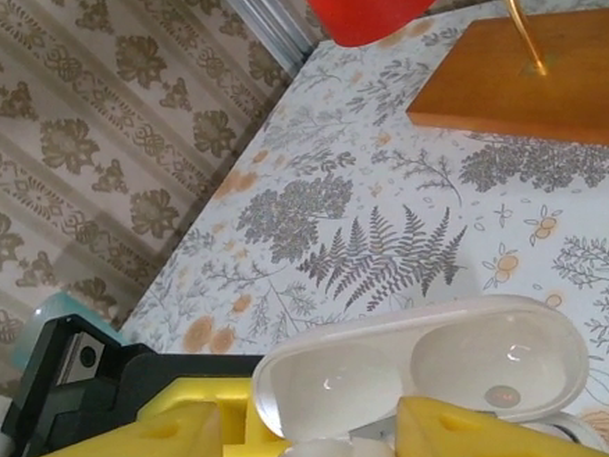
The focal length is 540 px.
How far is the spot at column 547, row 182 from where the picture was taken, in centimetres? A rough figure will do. About 37 centimetres
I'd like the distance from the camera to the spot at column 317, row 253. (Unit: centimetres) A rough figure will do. About 48 centimetres
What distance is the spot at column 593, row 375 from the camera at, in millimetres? About 282 millimetres
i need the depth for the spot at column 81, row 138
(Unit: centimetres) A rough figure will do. About 65 centimetres
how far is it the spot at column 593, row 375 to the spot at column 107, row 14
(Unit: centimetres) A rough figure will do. About 64 centimetres
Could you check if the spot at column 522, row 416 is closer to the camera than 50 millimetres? No
